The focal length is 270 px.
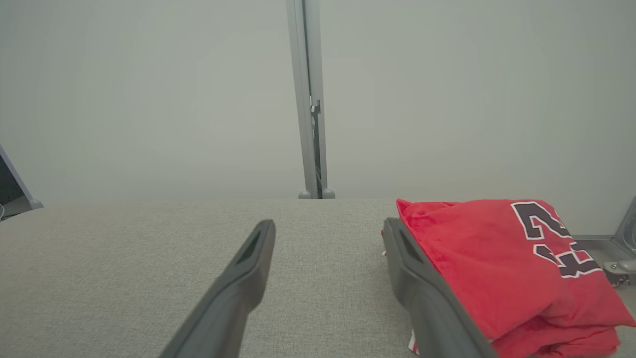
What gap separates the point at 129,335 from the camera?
0.264 m

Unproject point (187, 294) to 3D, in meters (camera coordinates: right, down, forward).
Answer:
(-0.153, 0.135, 0.307)

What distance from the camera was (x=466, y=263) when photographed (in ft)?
0.740

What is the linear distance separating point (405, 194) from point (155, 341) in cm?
70.3

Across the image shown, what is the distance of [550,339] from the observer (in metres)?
0.199

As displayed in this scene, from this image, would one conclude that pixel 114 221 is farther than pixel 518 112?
No

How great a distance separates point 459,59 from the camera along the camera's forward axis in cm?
66.1

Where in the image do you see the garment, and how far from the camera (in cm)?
(501, 269), 22.5 cm

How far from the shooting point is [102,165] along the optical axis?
874mm

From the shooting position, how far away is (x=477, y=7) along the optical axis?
24.28 inches

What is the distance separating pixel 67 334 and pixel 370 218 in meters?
0.405

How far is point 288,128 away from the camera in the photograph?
0.775 metres

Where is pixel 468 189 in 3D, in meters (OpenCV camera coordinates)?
(0.441, 0.030, 0.782)

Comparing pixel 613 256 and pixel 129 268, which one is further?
pixel 613 256

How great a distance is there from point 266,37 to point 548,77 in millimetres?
691

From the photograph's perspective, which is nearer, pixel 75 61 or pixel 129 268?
pixel 129 268

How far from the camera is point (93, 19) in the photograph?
28.01 inches

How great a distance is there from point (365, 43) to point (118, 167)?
2.709 feet
